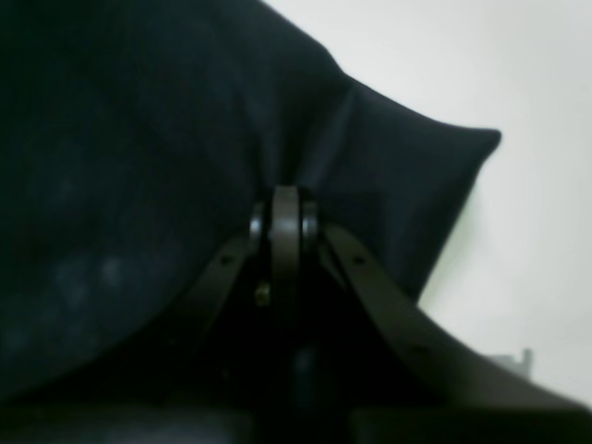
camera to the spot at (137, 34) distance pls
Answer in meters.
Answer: I'd say 0.166 meters.
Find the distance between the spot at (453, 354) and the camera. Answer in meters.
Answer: I'd say 0.056 meters.
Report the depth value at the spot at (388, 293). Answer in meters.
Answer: Approximately 0.073 meters.
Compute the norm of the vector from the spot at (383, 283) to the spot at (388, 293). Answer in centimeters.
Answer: The distance is about 0.4 centimeters.
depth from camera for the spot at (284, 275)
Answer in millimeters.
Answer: 93 millimeters, roughly.
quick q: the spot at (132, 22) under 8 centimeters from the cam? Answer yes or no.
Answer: no
